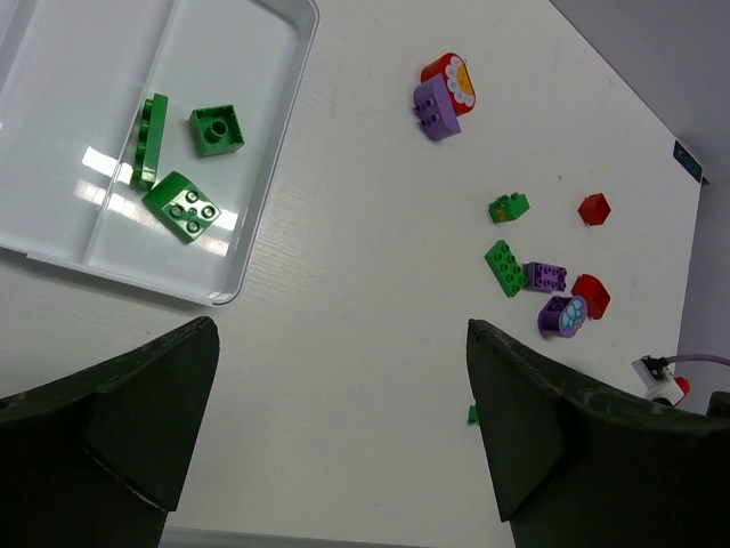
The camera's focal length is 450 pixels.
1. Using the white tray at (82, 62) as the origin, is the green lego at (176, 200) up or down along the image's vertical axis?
Down.
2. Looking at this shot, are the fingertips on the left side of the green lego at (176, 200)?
No.
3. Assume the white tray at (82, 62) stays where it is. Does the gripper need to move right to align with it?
No.
